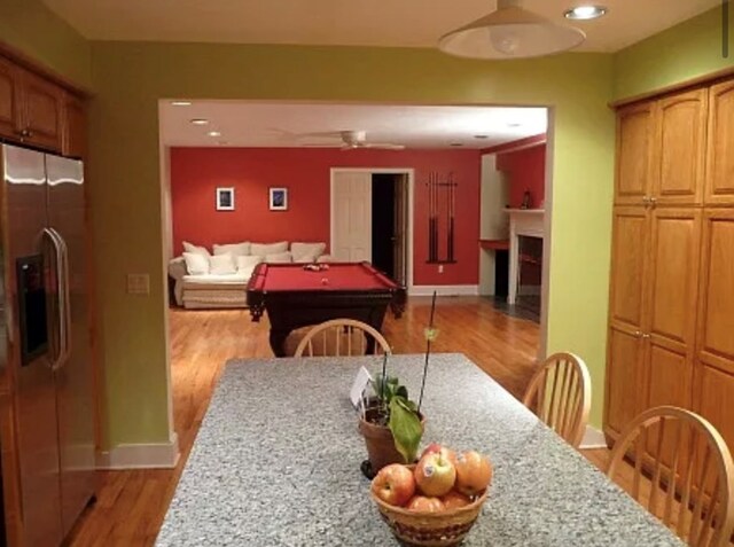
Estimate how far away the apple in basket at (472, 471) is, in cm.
116.5
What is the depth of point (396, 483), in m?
1.16
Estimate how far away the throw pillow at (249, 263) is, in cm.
1012.5
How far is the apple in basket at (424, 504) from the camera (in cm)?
113.3
